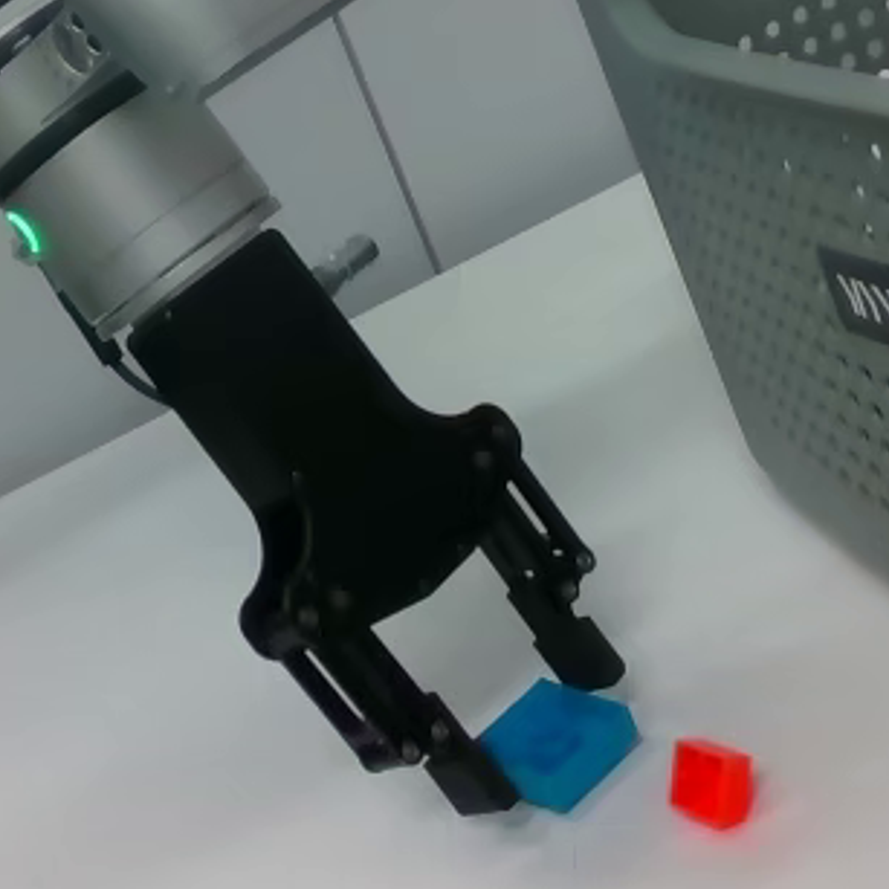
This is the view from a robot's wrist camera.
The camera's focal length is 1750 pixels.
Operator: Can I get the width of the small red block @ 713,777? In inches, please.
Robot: About 0.8 inches.
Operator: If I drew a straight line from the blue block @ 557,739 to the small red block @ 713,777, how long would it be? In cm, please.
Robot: About 4.9 centimetres.
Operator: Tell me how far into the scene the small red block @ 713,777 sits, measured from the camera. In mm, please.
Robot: About 415 millimetres.
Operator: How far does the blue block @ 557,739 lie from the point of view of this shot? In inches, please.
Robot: About 17.8 inches.
